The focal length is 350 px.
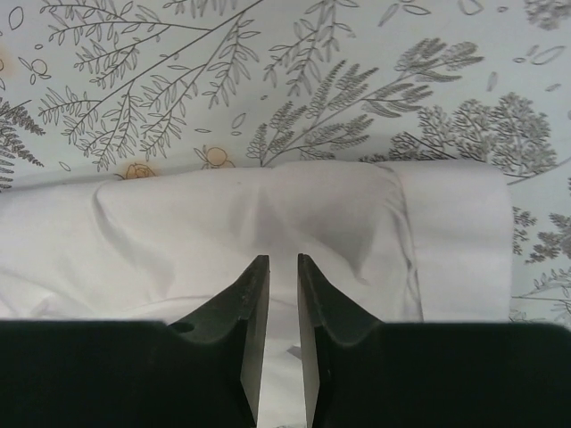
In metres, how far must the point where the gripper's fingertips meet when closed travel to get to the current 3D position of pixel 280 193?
0.04

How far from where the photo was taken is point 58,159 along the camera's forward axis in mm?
178

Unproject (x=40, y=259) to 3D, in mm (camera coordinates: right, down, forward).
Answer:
(-133, 23, 188)

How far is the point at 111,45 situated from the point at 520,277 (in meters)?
0.24

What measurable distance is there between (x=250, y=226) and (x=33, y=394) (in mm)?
146

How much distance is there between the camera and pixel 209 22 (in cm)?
14.0

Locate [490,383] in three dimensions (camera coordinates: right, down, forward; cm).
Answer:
(1.8, 1.4, 3.0)

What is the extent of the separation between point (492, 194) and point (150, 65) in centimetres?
16.2

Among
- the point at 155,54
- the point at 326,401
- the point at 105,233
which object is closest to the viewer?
the point at 326,401

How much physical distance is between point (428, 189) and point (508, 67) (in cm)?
5.8

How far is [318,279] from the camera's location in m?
0.11

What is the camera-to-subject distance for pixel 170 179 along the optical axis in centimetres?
17.4

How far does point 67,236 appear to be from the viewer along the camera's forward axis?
18.3 centimetres

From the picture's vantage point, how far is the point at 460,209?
16.0 centimetres

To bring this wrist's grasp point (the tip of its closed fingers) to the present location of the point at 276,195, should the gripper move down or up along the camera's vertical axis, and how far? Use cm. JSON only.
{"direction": "up", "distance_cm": 3.0}

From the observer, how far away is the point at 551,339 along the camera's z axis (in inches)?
1.29

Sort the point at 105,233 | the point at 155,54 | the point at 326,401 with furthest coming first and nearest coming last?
the point at 105,233
the point at 155,54
the point at 326,401

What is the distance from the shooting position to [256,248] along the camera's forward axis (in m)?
0.18

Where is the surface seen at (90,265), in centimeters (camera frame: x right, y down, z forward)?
(-10.6, 2.6, 18.8)

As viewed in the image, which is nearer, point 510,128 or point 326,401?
point 326,401

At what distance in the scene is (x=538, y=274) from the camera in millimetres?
200

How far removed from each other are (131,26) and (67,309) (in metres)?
0.16

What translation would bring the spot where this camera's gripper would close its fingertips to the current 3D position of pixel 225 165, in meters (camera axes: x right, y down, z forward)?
(-0.029, -0.045, 0.026)

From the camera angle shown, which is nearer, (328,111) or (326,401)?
(326,401)

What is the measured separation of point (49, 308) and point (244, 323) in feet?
0.59

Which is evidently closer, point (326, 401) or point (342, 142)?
point (326, 401)

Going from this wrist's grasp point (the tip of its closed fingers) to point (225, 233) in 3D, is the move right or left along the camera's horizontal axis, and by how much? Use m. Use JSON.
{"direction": "left", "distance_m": 0.029}
